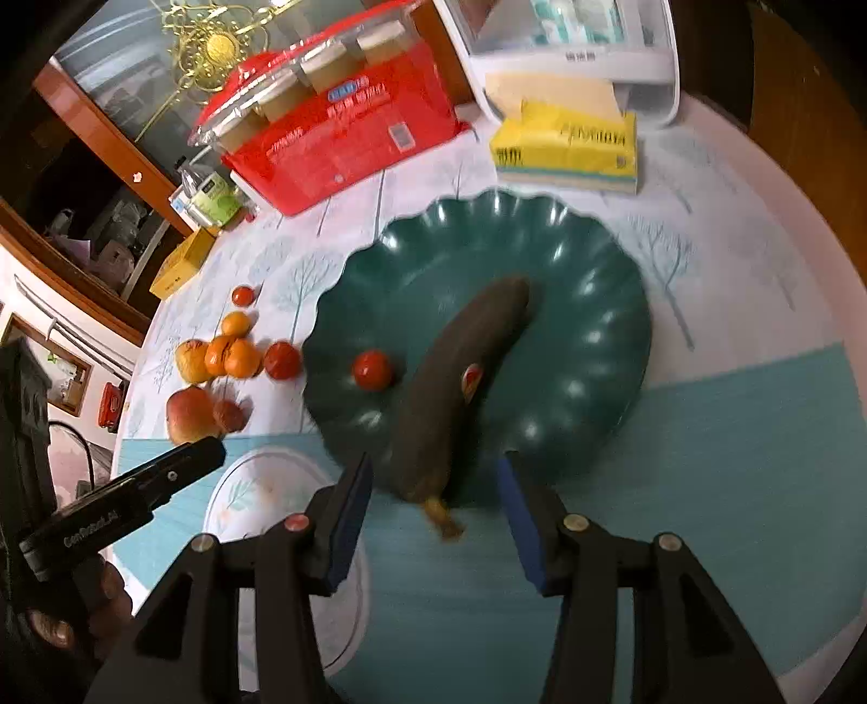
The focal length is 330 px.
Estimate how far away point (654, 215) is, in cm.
20.9
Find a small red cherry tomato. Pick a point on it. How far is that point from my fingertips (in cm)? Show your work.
Where the fingertips would meet: at (437, 463), depth: about 12.9 cm
Small red cherry tomato: at (371, 367), depth: about 21.2 cm
Forward = object depth - fingertip depth = 21.2 - 12.9 = 8.3 cm
Right of the fingertips: about -4.2 cm
Down from the fingertips: about -4.0 cm
Straight-line distance = sqrt(forward^2 + right^2 + down^2) = sqrt(8.3^2 + (-4.2)^2 + (-4.0)^2) = 10.1 cm
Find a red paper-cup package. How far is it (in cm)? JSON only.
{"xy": [311, 118], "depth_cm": 27.9}
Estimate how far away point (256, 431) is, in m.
0.268
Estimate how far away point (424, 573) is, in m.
0.172
